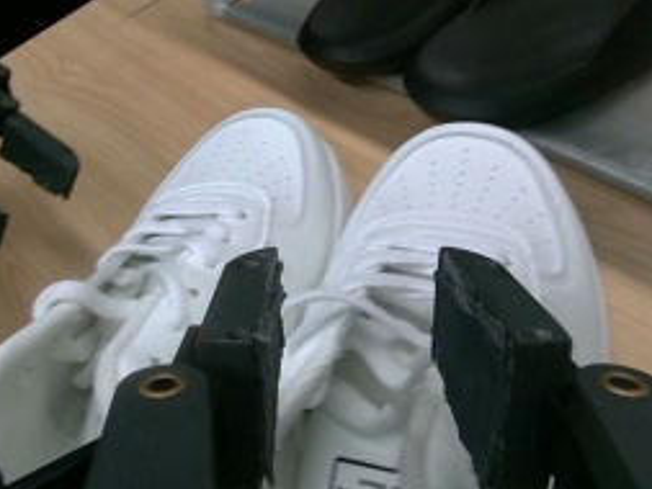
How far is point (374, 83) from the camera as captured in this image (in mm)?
357

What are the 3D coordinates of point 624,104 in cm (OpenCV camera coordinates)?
(15.2, -7.1, 29.0)

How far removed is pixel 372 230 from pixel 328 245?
1.55 inches

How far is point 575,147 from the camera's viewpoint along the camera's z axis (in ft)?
0.911

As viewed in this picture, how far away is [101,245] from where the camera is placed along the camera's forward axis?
321mm

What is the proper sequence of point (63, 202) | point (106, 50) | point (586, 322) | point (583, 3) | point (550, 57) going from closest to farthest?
point (586, 322) < point (550, 57) < point (583, 3) < point (63, 202) < point (106, 50)

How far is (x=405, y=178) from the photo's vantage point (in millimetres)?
218

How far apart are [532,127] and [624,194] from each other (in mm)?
57

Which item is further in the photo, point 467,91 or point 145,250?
point 467,91

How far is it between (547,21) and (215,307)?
0.281 metres

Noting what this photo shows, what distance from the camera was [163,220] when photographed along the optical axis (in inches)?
8.48

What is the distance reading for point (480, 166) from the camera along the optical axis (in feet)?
0.704

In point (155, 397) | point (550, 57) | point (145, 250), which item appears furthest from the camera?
point (550, 57)

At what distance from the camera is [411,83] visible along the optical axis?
11.95 inches

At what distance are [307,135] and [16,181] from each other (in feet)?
0.789

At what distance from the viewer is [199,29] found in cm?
45.4

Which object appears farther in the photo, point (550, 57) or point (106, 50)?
point (106, 50)

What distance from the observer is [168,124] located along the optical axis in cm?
38.1

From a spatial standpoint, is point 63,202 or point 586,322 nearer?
point 586,322

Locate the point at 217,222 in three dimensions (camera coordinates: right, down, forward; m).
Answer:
(-0.042, -0.008, 0.216)

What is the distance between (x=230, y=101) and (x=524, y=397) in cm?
34.1

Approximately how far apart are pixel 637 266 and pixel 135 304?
0.671ft

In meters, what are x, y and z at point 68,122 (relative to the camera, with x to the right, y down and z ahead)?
(-0.191, -0.091, 0.412)
